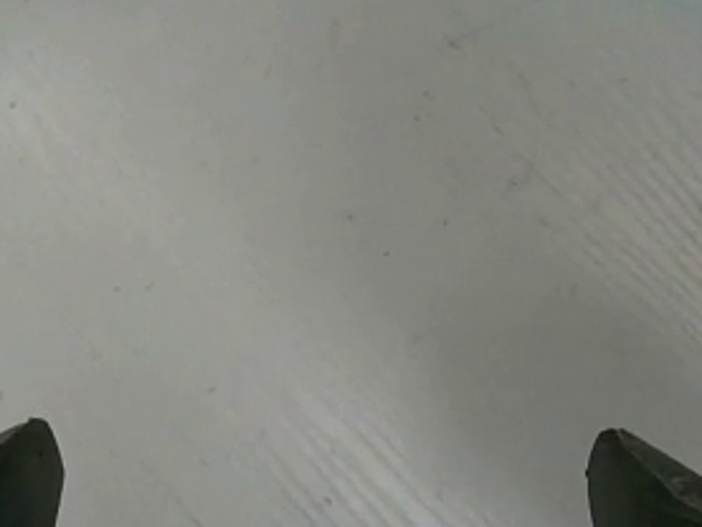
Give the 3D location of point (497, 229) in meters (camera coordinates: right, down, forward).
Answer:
(0.038, -0.009, 0.257)

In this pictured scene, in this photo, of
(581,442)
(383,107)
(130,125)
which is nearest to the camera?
(581,442)

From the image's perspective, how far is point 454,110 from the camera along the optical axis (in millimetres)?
263

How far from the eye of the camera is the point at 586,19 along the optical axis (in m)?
0.255

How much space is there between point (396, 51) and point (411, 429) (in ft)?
0.328

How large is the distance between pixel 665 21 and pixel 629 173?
0.126 feet

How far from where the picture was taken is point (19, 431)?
13.7cm

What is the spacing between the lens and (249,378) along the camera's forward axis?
273 millimetres

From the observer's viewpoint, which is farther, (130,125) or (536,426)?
(130,125)

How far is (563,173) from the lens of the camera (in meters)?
0.254

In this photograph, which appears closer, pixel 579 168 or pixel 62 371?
pixel 579 168

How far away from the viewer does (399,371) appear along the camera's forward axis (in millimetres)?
262

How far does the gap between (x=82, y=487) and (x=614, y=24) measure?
0.635 ft

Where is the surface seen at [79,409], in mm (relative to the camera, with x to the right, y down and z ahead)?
(-79, 43, 287)

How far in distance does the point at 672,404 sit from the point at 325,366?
3.55 inches

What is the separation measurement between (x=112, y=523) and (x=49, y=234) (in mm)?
86

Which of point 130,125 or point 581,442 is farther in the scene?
point 130,125

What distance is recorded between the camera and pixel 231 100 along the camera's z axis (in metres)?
0.280

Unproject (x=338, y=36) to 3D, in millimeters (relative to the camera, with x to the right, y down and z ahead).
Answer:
(-3, -61, 273)

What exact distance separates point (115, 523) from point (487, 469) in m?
0.109

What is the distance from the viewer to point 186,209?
0.282 metres

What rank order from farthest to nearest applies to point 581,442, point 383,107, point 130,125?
point 130,125, point 383,107, point 581,442

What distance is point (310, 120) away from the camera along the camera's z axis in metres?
0.274
